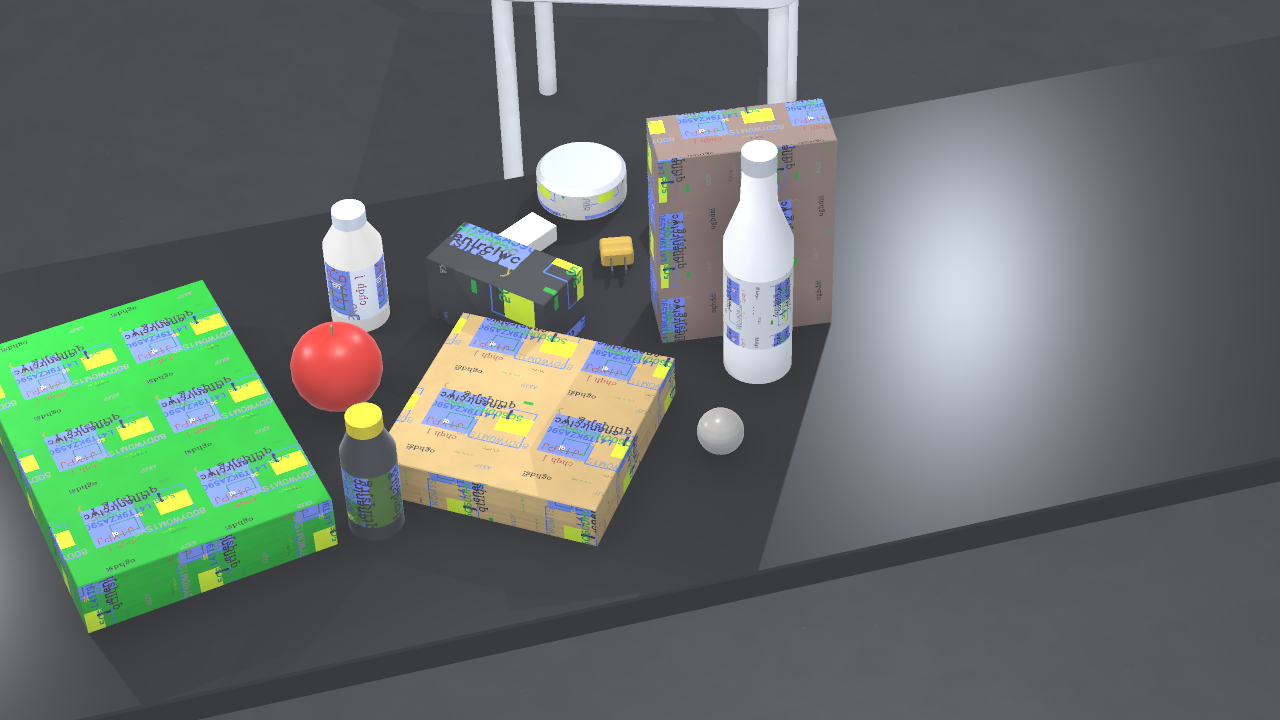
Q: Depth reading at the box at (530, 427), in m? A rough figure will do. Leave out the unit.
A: 2.2
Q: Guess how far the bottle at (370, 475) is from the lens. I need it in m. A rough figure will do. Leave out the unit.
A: 2.1
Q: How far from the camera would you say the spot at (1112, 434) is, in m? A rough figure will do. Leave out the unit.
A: 2.2
